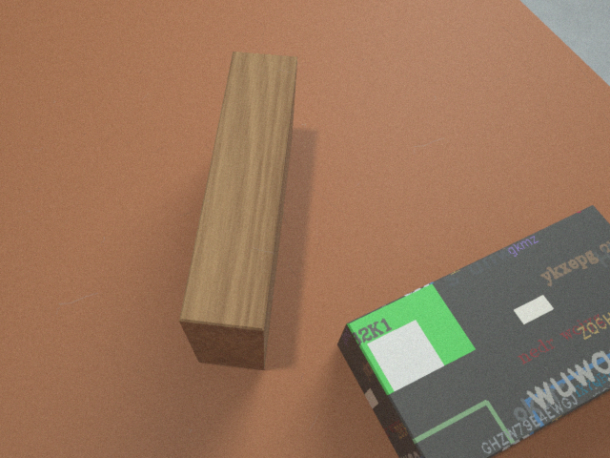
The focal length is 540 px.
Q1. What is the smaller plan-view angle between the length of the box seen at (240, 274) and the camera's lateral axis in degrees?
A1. 85

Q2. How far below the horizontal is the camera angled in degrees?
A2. 63

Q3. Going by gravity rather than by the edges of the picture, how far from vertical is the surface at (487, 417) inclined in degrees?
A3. 90

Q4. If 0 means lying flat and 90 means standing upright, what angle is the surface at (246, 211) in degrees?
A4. 0

